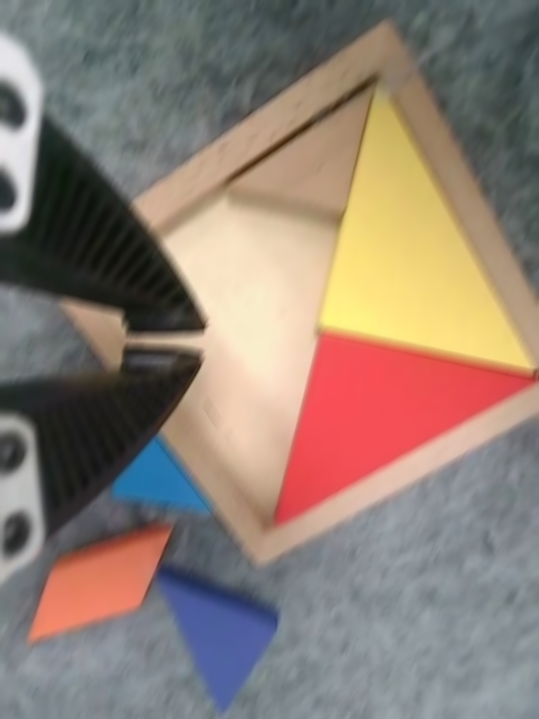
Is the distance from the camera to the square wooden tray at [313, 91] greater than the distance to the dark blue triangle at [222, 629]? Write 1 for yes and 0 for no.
0
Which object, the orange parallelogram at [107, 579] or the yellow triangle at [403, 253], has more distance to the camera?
The orange parallelogram.
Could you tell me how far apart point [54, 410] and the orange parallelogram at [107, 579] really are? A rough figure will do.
About 0.12 m.
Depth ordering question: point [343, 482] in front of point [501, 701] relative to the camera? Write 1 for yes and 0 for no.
1
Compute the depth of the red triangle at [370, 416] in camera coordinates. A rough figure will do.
About 0.16 m.
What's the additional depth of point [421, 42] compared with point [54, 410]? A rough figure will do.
About 0.06 m.
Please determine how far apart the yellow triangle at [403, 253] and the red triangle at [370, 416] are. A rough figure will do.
About 0.05 m.
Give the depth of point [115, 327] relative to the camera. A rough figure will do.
About 0.16 m.
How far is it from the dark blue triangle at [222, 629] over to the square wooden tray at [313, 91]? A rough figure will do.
About 0.18 m.
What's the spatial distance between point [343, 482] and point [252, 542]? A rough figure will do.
About 0.04 m.
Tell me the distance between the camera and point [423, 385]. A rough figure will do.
About 0.16 m.
